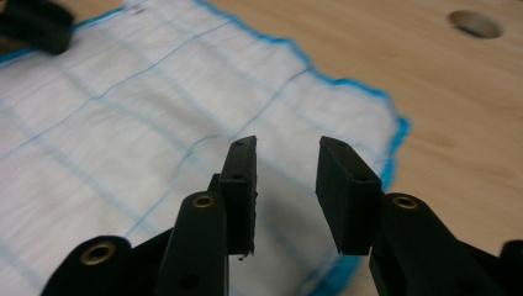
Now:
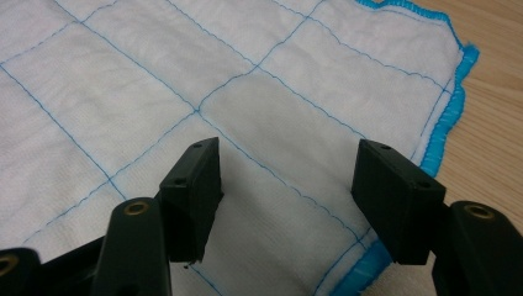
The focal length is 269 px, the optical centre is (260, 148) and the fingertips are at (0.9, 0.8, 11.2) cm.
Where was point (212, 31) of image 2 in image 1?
[202, 106]
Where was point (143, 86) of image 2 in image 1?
[148, 141]
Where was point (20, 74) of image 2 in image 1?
[54, 143]
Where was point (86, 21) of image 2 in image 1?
[104, 97]
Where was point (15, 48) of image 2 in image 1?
[48, 122]
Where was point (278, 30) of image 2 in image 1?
[253, 106]
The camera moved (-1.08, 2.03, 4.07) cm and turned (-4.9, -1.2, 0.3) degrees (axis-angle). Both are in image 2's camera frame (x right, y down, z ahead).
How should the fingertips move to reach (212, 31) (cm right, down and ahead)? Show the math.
Same point in image 1: (202, 106)
Lens distortion: small
Without the rotation = (202, 106) rotated by (4.9, 1.2, -0.3) degrees = (207, 83)
Disparity in y = 83 − 31 = 52 px
Pixels from centre = 83 − 148 = -65 px
Depth = (focal length × move down − pixels from centre × move ahead) ÷ disparity = (269 × 2.03 − (-65) × 4.07) ÷ 52 = (546.07 − (-264.55)) ÷ 52 = 810.62 ÷ 52 = 15.6 cm
Right of the camera = (x − centre x) × depth ÷ focal length = (212 − 260) × 15.6 ÷ 269 = -2.8 cm
Down from the camera = (y − centre y) × depth ÷ focal length = (31 − 148) × 15.6 ÷ 269 = -6.8 cm
Offset = (right, down, depth) − fingertips = (-2.8, -6.8, 15.6) − (0.9, 0.8, 11.2) = (-3.7, -7.6, 4.4) cm
Between the fingers? no
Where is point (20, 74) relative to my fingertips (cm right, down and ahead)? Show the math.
Same point in image 1: (54, 143)
Lens distortion: small
Without the rotation = (54, 143) rotated by (4.9, 1.2, -0.3) degrees = (62, 121)
Disparity in y = 121 − 74 = 47 px
Pixels from centre = 121 − 148 = -27 px
Depth = (focal length × move down − pixels from centre × move ahead) ÷ disparity = (269 × 2.03 − (-27) × 4.07) ÷ 47 = (546.07 − (-109.89)) ÷ 47 = 655.96 ÷ 47 = 14.0 cm
Right of the camera = (x − centre x) × depth ÷ focal length = (20 − 260) × 14.0 ÷ 269 = -12.5 cm
Down from the camera = (y − centre y) × depth ÷ focal length = (74 − 148) × 14.0 ÷ 269 = -3.9 cm
Offset = (right, down, depth) − fingertips = (-12.5, -3.9, 14.0) − (0.9, 0.8, 11.2) = (-13.4, -4.7, 2.8) cm
Between the fingers? no
